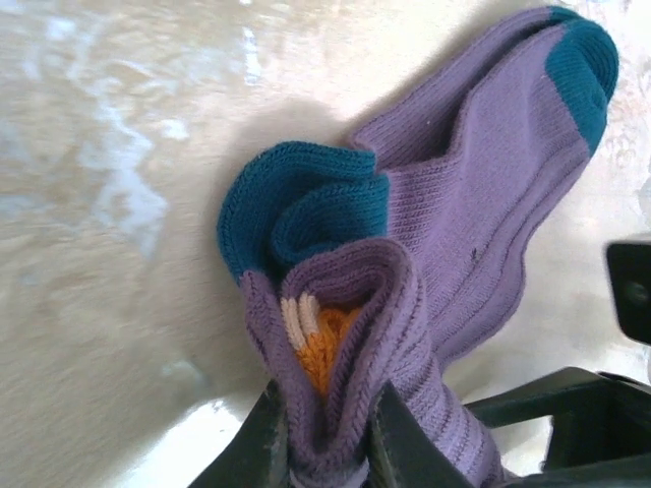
> Order the point at column 468, row 243 and the point at column 363, row 95 by distance to the camera: which is closest?
It's the point at column 363, row 95.
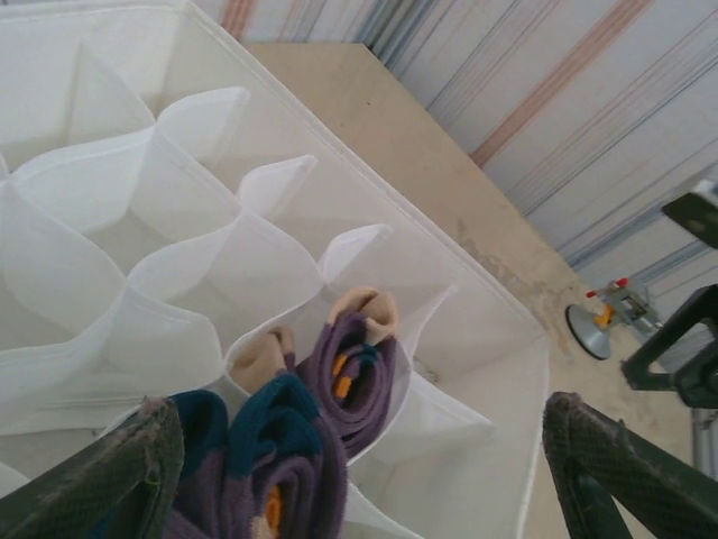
> Order the point at column 392, row 472 and the point at column 583, row 252 by distance to the camera: which is closest?
It's the point at column 392, row 472.
